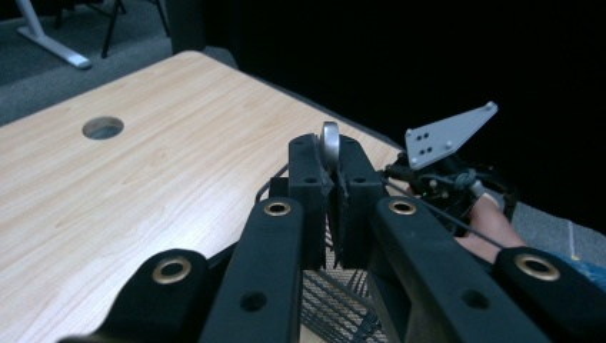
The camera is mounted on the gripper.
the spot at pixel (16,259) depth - 286 millimetres
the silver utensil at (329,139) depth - 99 millimetres
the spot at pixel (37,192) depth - 338 millimetres
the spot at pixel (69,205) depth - 333 millimetres
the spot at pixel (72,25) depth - 1924 millimetres
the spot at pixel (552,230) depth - 1273 millimetres
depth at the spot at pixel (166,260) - 62 millimetres
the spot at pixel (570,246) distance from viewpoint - 1229 millimetres
